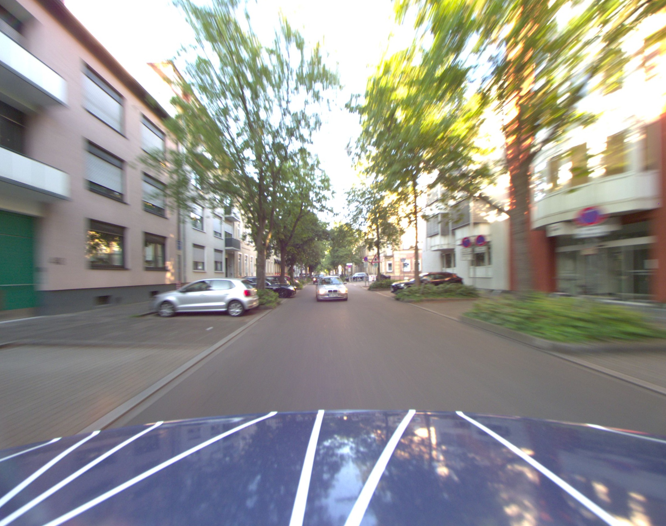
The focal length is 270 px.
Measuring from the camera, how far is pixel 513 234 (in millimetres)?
7260

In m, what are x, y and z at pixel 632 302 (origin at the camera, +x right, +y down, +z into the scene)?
(12.33, 1.69, 11.58)

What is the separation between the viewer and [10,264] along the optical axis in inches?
297

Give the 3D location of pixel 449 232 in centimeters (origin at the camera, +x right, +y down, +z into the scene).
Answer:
(936, -241, 2235)

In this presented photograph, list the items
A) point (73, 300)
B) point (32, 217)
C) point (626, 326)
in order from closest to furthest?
1. point (626, 326)
2. point (32, 217)
3. point (73, 300)

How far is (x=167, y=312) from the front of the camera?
9.27 metres

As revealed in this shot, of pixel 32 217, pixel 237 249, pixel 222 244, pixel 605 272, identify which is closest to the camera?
pixel 32 217

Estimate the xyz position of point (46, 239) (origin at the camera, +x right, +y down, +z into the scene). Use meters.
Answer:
(-9.28, -0.76, 8.35)

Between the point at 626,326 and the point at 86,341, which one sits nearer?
the point at 626,326

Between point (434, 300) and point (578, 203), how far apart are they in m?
6.68

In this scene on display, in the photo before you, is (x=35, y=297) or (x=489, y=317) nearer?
(x=489, y=317)

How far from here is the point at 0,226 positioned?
735cm

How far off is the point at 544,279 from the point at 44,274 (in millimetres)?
20673

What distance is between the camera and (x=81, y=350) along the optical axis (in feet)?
18.0

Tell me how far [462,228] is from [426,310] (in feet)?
32.6

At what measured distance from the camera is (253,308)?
9.99 metres

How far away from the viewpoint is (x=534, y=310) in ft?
20.8

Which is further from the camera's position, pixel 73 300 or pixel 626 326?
pixel 73 300

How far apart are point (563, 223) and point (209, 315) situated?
14.2m

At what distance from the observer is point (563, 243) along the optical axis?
1380 cm

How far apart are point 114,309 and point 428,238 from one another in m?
26.0

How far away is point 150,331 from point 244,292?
127 inches

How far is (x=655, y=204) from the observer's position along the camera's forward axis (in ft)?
31.0
